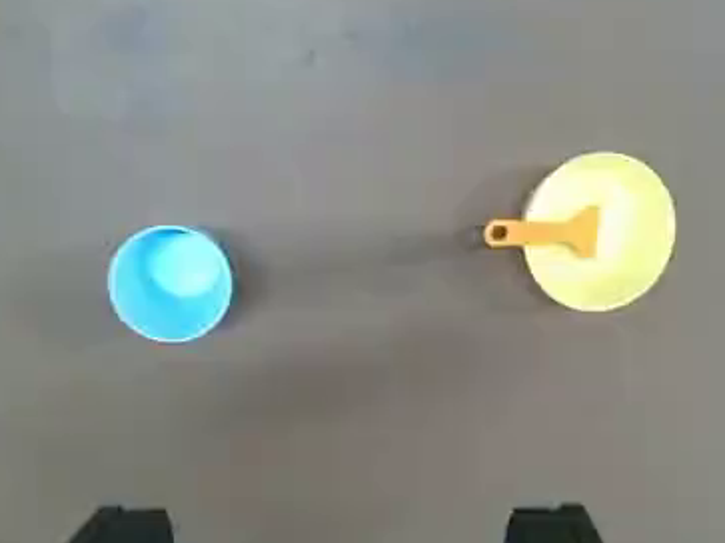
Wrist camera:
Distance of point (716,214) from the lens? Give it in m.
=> ~0.621 m
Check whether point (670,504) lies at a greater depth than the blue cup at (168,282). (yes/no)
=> Yes
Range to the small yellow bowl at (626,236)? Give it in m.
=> ~0.606 m
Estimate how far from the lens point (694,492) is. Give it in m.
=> ~0.670 m
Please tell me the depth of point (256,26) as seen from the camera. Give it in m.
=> ~0.553 m
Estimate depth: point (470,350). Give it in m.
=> ~0.619 m
